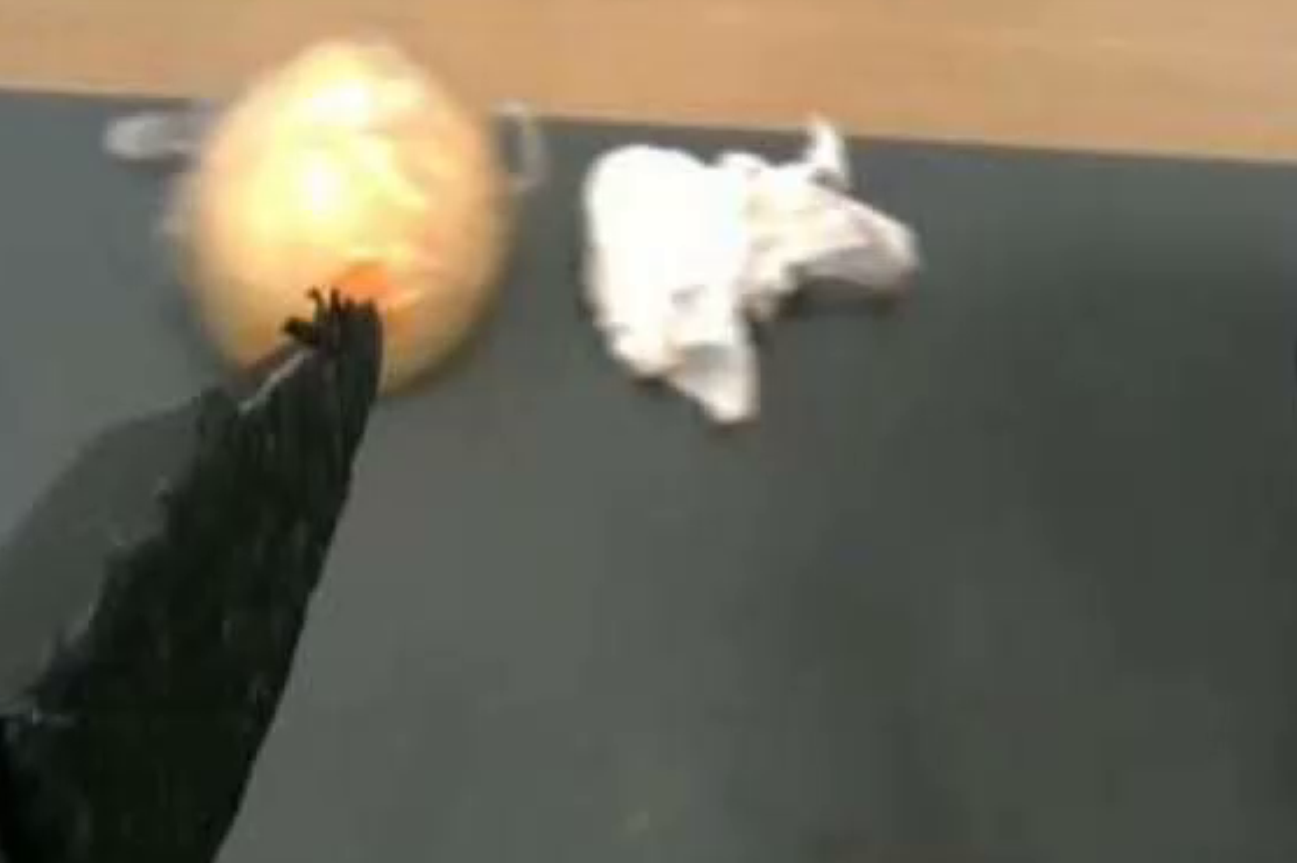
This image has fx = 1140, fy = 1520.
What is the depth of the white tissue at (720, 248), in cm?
28.3
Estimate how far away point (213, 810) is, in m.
0.091
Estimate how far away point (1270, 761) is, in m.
0.216
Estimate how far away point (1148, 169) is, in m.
0.388
